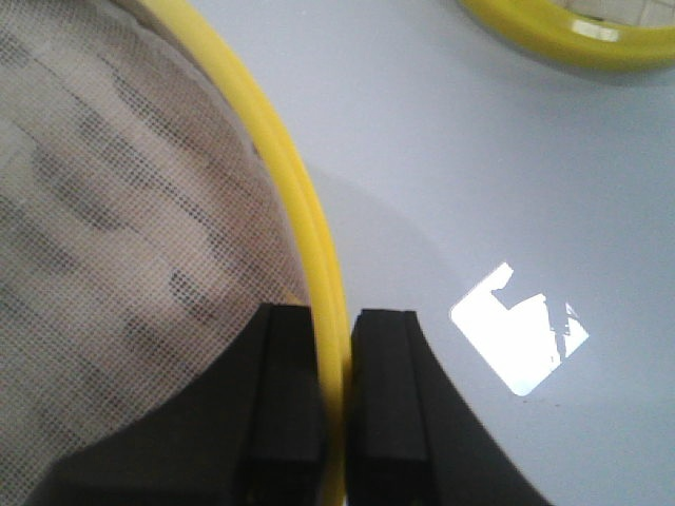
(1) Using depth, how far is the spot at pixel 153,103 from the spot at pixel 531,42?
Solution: 18.4 cm
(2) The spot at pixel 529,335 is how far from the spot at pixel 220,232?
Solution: 15.9 cm
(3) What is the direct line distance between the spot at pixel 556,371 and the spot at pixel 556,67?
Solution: 14.5 cm
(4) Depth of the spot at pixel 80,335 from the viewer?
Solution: 14.4 cm
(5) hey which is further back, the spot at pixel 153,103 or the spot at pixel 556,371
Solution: The spot at pixel 556,371
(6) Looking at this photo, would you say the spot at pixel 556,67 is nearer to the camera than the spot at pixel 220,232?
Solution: No
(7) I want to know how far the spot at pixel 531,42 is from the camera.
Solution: 25.1 cm
